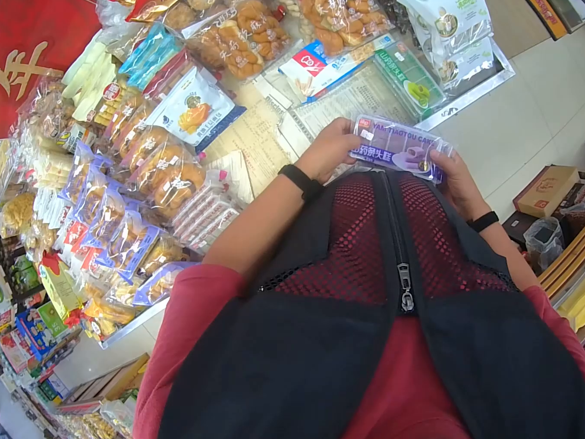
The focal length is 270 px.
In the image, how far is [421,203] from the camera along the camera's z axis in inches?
10.27

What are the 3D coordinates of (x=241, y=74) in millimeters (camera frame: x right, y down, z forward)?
(-113, -313, 508)

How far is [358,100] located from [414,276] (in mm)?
442

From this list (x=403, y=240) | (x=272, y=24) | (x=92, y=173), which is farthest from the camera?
(x=92, y=173)

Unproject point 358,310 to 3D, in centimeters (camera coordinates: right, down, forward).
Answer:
(4.8, 6.7, 18.3)

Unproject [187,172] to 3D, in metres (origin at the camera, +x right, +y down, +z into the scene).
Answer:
(-0.236, -0.103, 0.556)

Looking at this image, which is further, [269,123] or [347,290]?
[269,123]

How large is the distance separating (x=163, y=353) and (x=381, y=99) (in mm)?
573

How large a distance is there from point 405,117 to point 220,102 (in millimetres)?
395

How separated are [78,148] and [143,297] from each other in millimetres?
405

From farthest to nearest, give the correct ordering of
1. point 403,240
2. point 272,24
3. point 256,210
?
1. point 272,24
2. point 256,210
3. point 403,240

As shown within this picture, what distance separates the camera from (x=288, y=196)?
37.5 cm

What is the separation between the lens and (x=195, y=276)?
0.30 meters

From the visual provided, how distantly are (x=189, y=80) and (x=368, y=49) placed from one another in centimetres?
35.9

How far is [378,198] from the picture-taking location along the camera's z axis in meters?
0.28

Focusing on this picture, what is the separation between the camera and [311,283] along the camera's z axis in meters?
0.21

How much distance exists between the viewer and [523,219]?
1.02 meters

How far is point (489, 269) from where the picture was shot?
19.1 centimetres

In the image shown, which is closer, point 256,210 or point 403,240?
point 403,240

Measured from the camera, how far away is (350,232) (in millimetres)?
249

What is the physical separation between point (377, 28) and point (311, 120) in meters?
0.24

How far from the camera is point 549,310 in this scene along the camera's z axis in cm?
19.4

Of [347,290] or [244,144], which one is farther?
[244,144]
